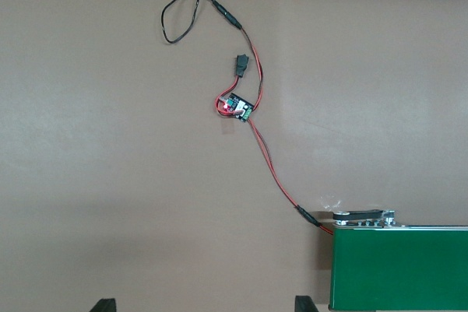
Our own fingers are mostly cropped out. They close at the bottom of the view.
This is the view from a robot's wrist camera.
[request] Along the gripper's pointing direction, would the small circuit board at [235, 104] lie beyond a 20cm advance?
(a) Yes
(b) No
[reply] a
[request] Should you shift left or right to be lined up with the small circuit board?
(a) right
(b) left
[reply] a
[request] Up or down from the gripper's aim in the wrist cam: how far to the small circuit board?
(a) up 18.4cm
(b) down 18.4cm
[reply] a
